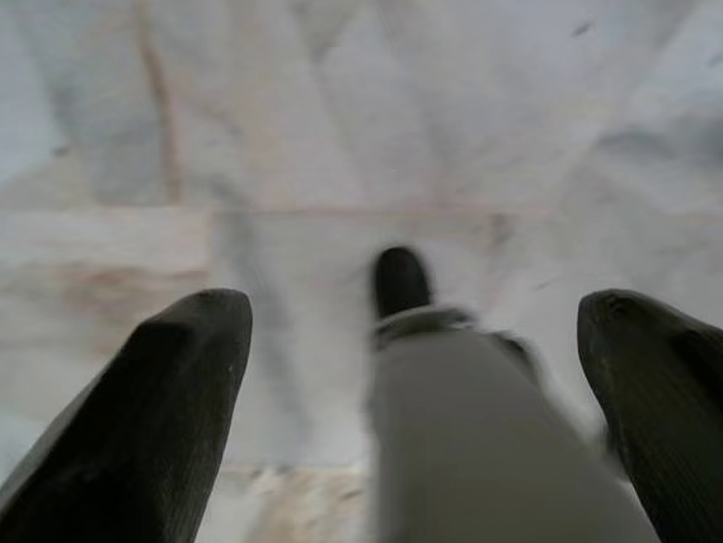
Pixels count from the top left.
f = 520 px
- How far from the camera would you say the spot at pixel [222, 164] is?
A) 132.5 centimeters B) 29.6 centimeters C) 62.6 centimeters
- C
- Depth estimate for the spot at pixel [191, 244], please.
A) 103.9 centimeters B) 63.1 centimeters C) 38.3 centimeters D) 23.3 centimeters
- B
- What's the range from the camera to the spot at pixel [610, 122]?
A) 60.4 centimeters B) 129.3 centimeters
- A
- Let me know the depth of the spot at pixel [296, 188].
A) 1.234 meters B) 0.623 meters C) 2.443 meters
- B
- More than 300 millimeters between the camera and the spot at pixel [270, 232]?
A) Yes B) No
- A
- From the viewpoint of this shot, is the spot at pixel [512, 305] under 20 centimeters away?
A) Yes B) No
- B
